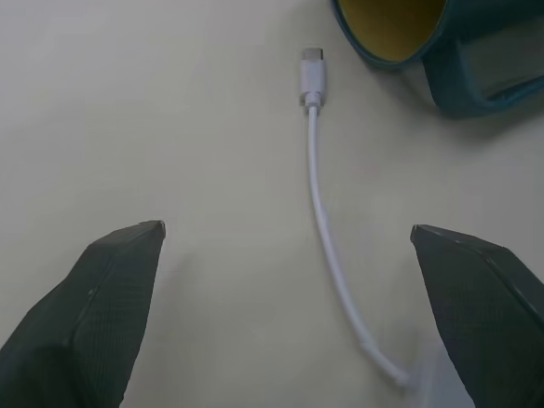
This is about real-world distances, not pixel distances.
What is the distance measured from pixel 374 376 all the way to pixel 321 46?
13.8cm

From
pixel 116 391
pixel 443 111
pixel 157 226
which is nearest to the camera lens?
pixel 116 391

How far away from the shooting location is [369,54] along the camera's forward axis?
144mm

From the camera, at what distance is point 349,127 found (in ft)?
0.50

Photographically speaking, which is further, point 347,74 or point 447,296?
point 347,74

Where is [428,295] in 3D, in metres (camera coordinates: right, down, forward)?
(0.040, 0.023, 0.093)

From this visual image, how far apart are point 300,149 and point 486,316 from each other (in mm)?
95

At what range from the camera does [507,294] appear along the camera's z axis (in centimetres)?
6.6

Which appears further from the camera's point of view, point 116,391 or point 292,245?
point 292,245

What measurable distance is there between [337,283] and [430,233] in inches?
1.51

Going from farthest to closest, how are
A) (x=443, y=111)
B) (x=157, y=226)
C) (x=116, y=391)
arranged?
(x=443, y=111)
(x=157, y=226)
(x=116, y=391)

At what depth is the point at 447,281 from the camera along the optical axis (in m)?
0.09

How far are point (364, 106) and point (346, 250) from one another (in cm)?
6.5

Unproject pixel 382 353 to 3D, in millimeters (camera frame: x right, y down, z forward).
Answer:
(34, 46, 113)

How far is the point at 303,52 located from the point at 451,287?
125mm

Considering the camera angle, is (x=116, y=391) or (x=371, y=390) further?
(x=371, y=390)

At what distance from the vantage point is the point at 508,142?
14.4 cm

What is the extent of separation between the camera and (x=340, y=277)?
0.12 metres

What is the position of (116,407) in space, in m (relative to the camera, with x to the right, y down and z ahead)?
(-0.030, 0.039, 0.069)

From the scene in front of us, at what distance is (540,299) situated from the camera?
0.06 m

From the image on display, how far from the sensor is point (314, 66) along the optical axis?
158 mm

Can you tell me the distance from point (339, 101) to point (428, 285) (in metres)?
0.09

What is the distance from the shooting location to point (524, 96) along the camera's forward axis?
128 mm
